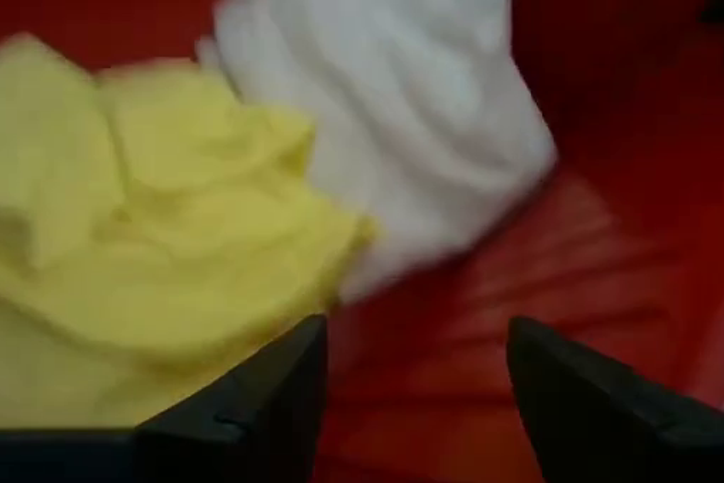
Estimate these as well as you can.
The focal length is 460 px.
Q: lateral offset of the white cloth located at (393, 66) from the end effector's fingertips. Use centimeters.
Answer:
0.7 left
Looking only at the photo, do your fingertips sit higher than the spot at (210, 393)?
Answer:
yes
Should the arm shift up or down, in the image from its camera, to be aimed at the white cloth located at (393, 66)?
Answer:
up
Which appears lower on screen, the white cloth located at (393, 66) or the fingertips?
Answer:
the fingertips
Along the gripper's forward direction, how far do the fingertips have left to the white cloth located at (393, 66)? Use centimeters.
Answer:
22.6
